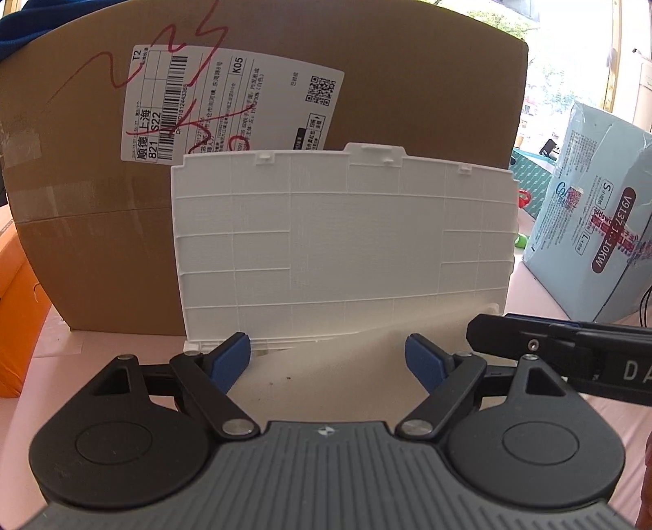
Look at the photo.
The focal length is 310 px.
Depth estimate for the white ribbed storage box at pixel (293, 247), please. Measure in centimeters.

That's 15.5 centimeters.

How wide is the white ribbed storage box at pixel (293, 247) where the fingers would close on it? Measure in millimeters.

roughly 100 millimeters

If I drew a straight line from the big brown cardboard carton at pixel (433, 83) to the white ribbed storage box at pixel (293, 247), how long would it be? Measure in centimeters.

About 13.4 centimeters.

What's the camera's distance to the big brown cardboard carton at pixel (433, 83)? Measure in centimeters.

That's 15.9 centimeters.

